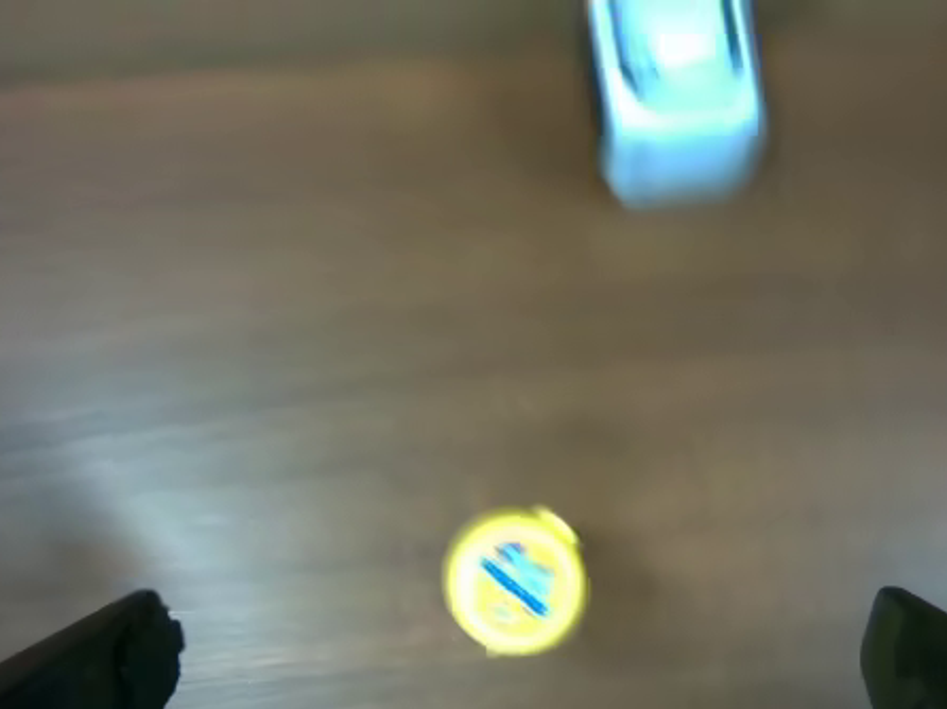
Q1. For the small white box located at (674, 45), what's the left/right correction for the gripper?
[A] right 8.6 cm
[B] left 8.6 cm
A1. A

Q2. To aim the TCP right at the small white box located at (674, 45), is that up or down in the image?
[A] up
[B] down
A2. A

Q3. In 3D, how far are the fingertips from the yellow printed can located at (517, 586)?
[A] 40.4 cm
[B] 18.5 cm
[C] 192.3 cm
[D] 88.2 cm
A3. B

Q4. Determine if the end effector, advanced 20 cm along its pointing direction, would still be short of the small white box located at (674, 45).
[A] Yes
[B] No
A4. A

